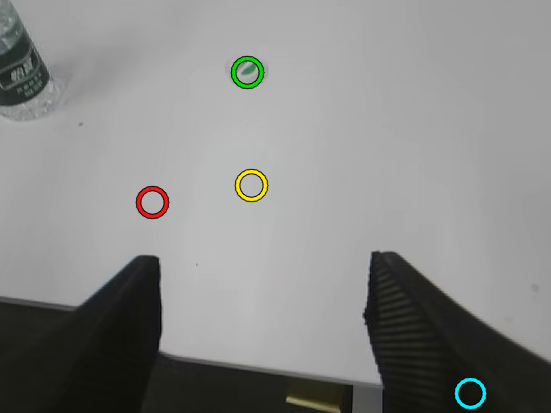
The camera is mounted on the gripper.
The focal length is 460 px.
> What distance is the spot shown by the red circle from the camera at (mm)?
Around 356 millimeters
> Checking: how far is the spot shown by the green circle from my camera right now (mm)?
Around 401 millimeters
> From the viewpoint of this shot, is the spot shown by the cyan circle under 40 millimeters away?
No
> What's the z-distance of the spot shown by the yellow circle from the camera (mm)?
Around 363 millimeters
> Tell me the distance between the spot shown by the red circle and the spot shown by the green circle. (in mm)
Around 142 millimeters
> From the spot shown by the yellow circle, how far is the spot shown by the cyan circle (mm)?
Around 302 millimeters
